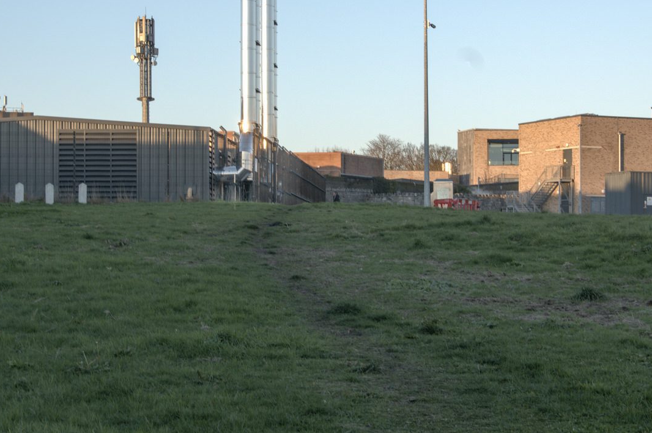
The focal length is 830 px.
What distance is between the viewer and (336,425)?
288 inches

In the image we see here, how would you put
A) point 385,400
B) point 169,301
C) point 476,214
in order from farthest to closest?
point 476,214 > point 169,301 > point 385,400

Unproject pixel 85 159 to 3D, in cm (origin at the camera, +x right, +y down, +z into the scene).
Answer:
(-1133, -269, 3872)

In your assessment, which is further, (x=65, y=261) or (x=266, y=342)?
(x=65, y=261)

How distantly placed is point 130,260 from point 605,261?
962 centimetres

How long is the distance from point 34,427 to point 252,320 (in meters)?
5.07

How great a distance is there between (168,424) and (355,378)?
2457mm

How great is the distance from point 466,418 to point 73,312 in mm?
6054

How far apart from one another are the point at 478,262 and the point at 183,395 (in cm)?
1097

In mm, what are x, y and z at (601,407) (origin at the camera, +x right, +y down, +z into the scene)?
(2595, 1792, 7901)

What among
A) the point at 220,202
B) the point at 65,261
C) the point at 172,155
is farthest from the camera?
the point at 172,155

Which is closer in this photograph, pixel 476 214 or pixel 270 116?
pixel 476 214

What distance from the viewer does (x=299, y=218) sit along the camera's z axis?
88.4ft

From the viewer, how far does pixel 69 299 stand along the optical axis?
1209 centimetres

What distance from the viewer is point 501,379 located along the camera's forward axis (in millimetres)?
8973

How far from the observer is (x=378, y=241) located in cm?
2112

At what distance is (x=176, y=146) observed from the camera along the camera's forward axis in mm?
38412

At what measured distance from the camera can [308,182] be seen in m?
66.2

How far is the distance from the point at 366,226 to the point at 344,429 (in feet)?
54.8

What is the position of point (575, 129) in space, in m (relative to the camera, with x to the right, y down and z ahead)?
(19.77, -6.92, 65.66)

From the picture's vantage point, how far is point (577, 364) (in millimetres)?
9498

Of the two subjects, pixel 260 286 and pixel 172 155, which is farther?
pixel 172 155

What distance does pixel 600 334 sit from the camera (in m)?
11.1
